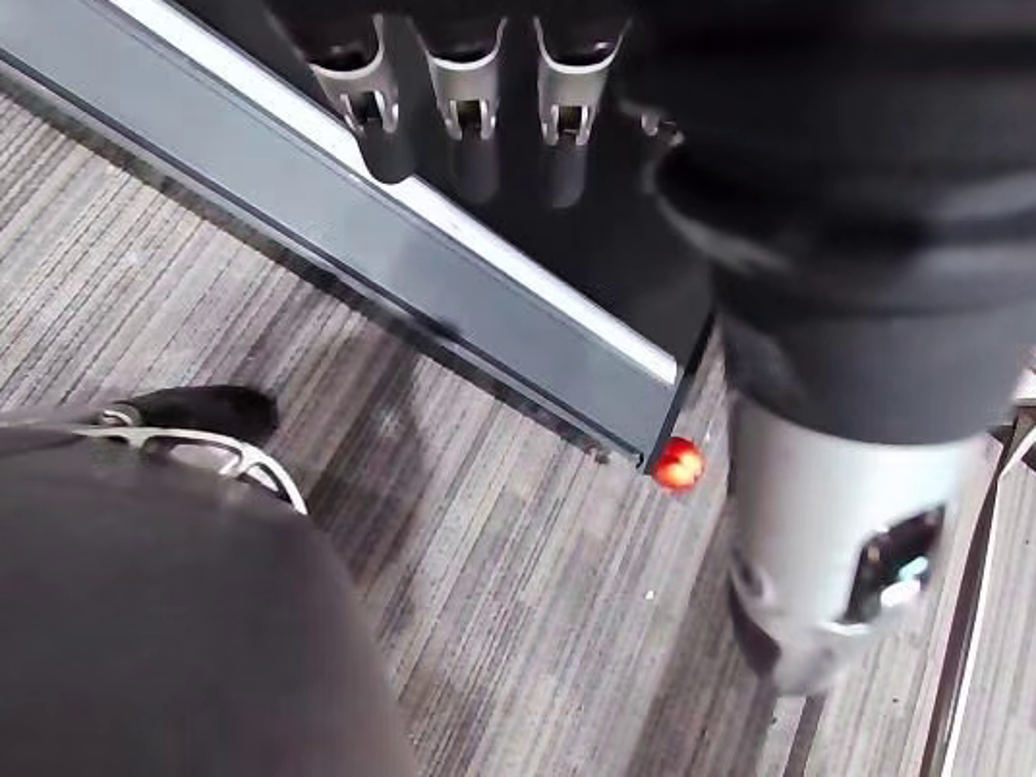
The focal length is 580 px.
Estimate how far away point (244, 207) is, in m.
0.421
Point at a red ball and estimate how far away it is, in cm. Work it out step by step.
Location: (677, 464)
Endpoints: (669, 489), (693, 440)
Apparent size = sqrt((693 - 669)^2 + (489 - 440)^2) = 55 px
Actual size: about 5.6 cm
Distance from the camera = focal length * actual size / apparent size = 580 * 5.6 / 55 = 59.1 cm
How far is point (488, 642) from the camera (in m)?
0.571
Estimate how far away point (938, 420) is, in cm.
7.1
